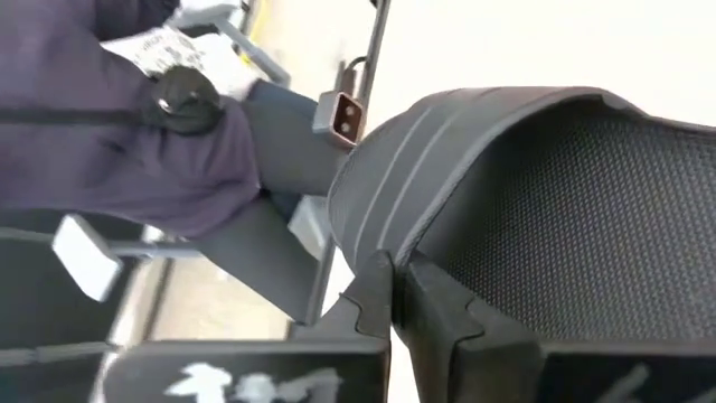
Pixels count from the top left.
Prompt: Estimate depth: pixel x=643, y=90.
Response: The picture puts pixel x=643, y=90 at a depth of 0.235 m.

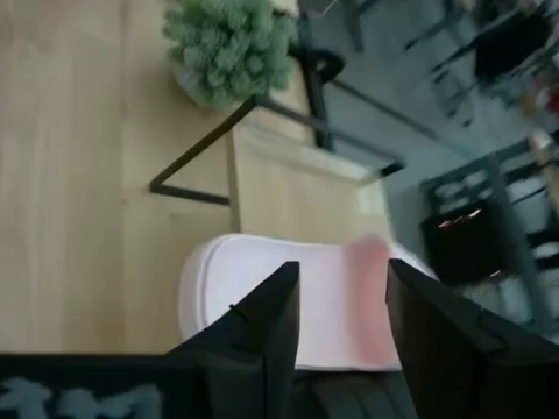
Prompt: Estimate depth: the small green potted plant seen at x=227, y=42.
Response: The picture puts the small green potted plant seen at x=227, y=42 at a depth of 0.379 m.

